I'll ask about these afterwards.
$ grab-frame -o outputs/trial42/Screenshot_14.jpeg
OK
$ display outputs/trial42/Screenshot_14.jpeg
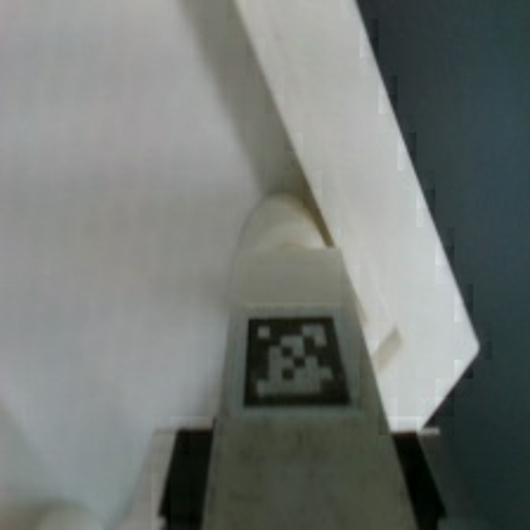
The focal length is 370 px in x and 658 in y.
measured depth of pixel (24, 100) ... 125 mm
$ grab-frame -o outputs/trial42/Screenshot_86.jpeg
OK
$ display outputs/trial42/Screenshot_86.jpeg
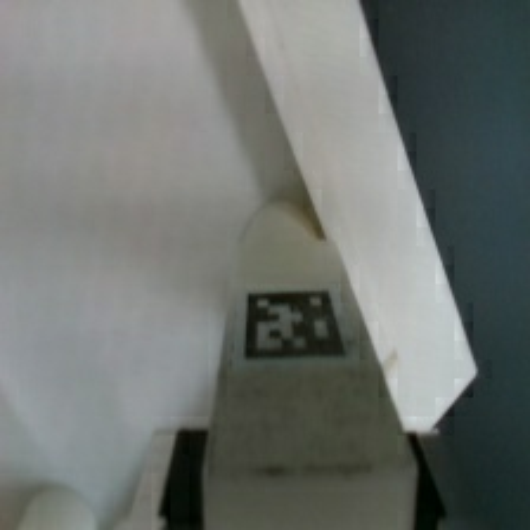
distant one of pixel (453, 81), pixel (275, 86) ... pixel (453, 81)
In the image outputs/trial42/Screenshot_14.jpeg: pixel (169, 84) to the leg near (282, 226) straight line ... 48 mm
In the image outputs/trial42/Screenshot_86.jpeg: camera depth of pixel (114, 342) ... 142 mm
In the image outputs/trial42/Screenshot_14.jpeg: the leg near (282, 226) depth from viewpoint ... 118 mm
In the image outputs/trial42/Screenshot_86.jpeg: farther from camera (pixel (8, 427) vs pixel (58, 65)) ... pixel (8, 427)
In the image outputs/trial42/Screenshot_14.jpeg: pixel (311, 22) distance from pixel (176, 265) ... 70 mm
